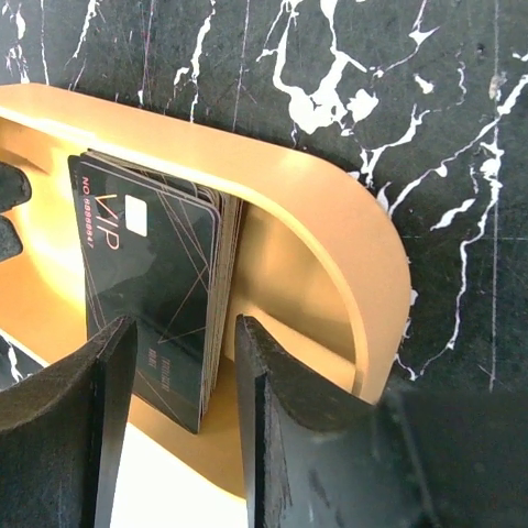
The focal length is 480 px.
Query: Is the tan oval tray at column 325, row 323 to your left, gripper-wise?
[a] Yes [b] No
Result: [b] No
